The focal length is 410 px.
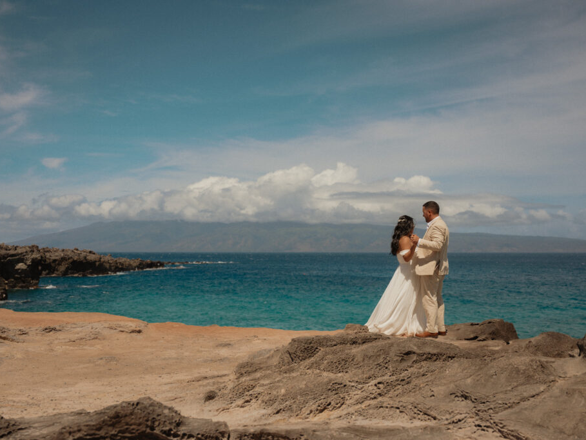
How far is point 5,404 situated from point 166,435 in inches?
131

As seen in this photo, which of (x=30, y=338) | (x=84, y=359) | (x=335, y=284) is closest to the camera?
(x=84, y=359)

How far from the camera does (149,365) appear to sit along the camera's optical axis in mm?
7679

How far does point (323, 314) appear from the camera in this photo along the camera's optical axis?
926 inches

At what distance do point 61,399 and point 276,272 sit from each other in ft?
224

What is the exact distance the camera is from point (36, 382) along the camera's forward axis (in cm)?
654

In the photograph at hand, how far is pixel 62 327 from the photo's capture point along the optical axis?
11.0m

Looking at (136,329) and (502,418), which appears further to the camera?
(136,329)

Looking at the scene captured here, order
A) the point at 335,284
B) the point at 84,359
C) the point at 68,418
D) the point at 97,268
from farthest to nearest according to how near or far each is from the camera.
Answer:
the point at 97,268 → the point at 335,284 → the point at 84,359 → the point at 68,418

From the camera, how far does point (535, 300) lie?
97.9 ft

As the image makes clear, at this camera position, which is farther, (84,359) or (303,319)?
(303,319)

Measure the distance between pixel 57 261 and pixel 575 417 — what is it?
60.6 m

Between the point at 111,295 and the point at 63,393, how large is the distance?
2967 cm

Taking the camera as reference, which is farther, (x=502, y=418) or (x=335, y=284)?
(x=335, y=284)

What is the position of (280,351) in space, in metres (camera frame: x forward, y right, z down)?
(5.82, -0.18, 1.87)

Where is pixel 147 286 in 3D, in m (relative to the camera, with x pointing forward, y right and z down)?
(40.97, -14.63, 6.73)

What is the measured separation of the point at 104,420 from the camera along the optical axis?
3.40 m

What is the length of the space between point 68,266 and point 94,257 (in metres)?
5.26

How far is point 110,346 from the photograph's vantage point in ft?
31.0

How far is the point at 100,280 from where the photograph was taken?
50090 mm

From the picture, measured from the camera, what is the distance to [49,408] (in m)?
5.24

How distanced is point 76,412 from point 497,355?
5.00 m

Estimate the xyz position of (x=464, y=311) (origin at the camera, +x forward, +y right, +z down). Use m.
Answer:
(24.97, 10.30, 5.55)
